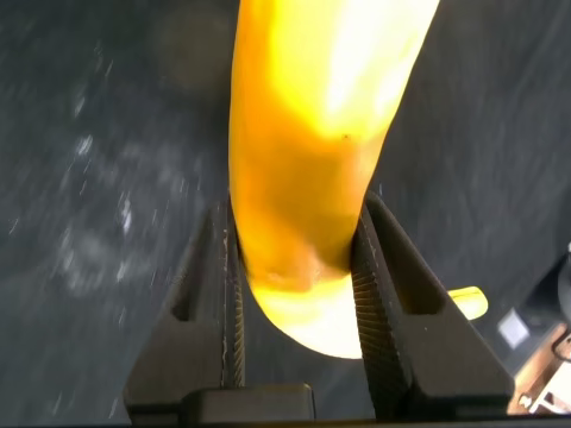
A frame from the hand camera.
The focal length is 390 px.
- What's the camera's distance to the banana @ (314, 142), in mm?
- 77 mm, roughly.
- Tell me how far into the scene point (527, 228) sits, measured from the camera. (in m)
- Somewhere near 0.371 m.
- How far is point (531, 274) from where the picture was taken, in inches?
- It's about 15.7 in away.
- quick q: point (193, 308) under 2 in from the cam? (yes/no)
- No.
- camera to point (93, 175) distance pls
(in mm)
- 153 mm, roughly.
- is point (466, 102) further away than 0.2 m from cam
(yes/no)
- Yes.
